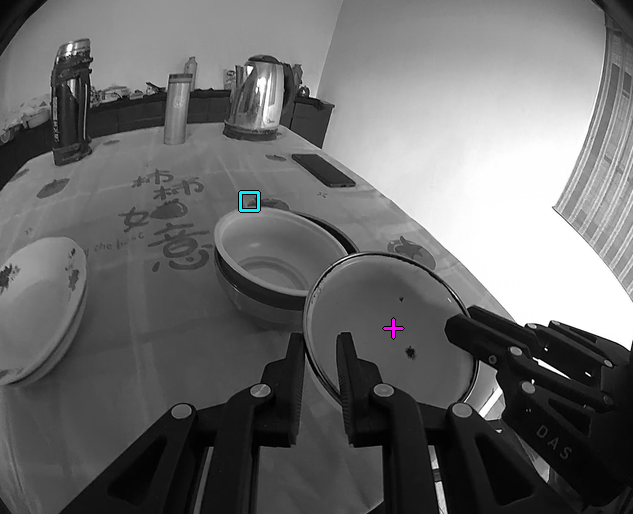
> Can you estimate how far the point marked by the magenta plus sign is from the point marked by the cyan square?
29.8 cm
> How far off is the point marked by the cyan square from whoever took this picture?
37.6 cm
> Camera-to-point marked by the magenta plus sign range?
15.2 cm
